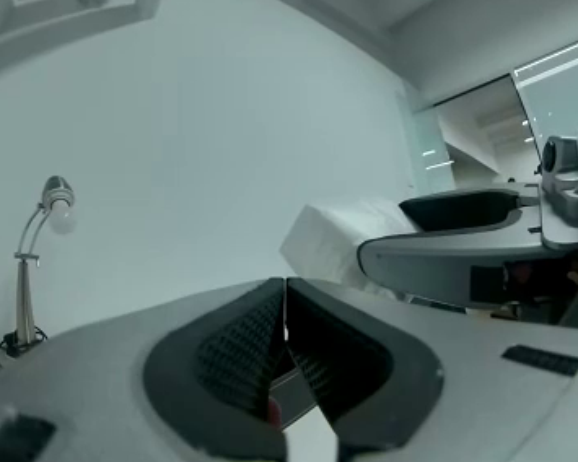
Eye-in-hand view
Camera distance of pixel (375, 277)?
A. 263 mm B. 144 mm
B.
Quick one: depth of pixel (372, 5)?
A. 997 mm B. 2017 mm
B.
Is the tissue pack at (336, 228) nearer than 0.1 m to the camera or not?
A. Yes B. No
B.
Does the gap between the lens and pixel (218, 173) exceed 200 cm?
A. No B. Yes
A.
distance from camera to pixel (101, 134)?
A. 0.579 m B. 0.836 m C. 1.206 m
A.
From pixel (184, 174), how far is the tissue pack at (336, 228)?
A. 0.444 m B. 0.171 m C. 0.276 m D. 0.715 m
D.
